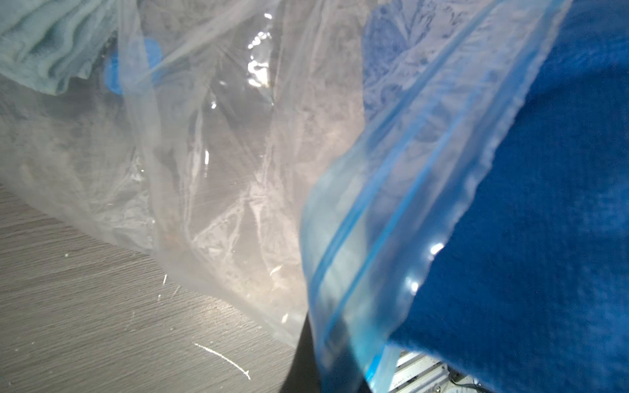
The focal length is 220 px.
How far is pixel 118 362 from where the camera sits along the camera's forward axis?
216mm

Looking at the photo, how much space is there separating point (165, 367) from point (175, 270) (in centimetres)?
9.8

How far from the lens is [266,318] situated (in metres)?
0.25

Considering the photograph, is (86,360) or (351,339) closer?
(351,339)

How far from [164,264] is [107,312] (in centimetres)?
6.2

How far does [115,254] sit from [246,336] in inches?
6.20

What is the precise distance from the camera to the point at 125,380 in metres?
0.22

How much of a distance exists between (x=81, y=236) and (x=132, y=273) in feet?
0.17

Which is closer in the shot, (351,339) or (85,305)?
(351,339)

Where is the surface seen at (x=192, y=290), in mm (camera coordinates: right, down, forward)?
(-137, 101, 236)

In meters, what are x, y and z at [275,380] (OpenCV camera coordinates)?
(-0.056, 0.220, 0.271)

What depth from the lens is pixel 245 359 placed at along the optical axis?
25.8cm

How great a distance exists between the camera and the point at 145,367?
0.22m

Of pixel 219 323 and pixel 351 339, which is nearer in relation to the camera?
pixel 351 339

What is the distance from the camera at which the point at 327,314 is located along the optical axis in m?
0.08

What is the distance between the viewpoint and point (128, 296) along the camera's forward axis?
217 mm

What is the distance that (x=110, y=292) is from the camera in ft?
0.69

